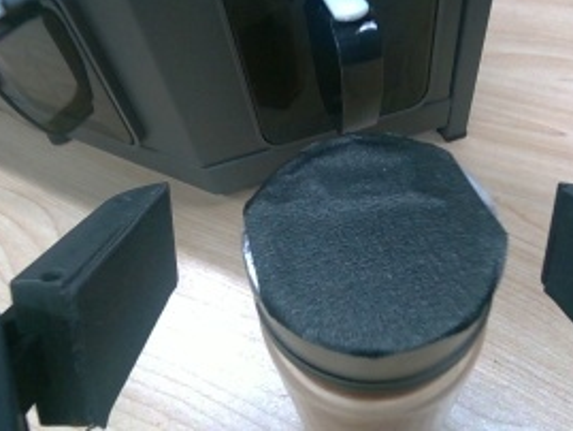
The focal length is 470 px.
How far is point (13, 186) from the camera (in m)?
0.300
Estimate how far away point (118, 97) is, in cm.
22.3
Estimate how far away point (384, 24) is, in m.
0.206
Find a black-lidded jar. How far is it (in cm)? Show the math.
Pixel: (378, 237)
Endpoints: (252, 281), (497, 281)
Apparent size = 497 - 252 = 245 px
Physical size ≈ 5.9 cm
Distance = focal length * physical size / apparent size = 470 * 5.9 / 245 = 11.3 cm
